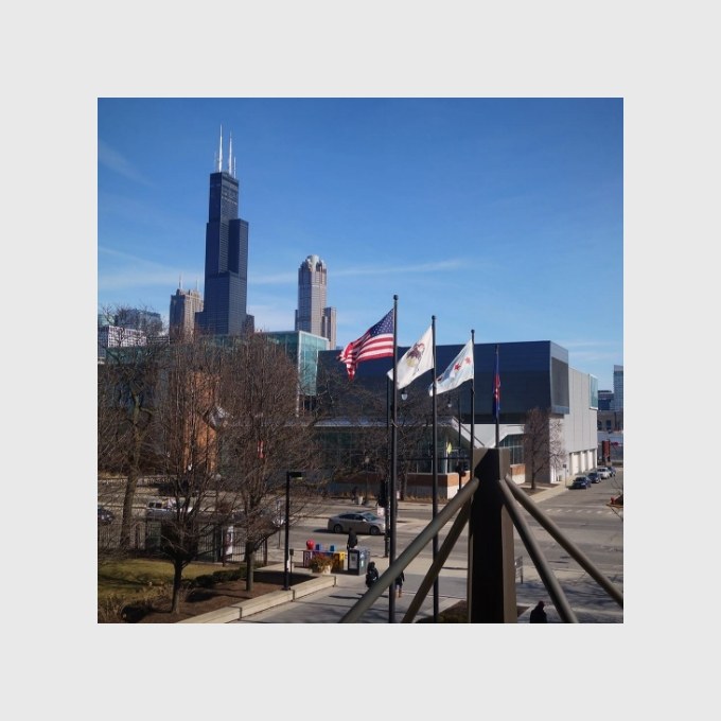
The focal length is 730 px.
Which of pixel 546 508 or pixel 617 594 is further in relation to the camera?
pixel 546 508

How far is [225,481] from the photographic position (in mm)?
17625

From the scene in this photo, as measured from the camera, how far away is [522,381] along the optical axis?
61.2m

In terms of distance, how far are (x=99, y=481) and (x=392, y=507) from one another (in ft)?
24.4

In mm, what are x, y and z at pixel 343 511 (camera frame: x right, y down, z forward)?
(-1007, 8697, 41750)

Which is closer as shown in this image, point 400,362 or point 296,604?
point 400,362

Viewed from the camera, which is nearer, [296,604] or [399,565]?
[399,565]

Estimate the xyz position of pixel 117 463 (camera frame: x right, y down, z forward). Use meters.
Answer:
(-6.59, 2.80, 19.64)

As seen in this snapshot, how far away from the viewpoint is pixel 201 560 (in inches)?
1022

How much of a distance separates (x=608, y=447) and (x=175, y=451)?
2002 inches

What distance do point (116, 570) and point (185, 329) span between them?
496 inches

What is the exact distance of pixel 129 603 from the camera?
17.9m

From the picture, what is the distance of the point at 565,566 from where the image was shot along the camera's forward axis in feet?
82.4

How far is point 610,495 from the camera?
4925cm

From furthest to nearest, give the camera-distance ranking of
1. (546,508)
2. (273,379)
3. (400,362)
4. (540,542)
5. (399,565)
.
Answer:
(546,508), (540,542), (273,379), (400,362), (399,565)

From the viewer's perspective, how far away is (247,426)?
21250mm

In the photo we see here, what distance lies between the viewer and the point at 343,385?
4238 centimetres

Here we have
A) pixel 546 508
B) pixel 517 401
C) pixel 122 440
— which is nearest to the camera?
pixel 122 440

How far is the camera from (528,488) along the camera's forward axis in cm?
5425

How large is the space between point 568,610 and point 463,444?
127 feet

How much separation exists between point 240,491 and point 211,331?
1685cm

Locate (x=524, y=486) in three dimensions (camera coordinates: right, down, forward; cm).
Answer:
(1251, 959, 5538)

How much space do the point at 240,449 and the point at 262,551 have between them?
30.4 feet
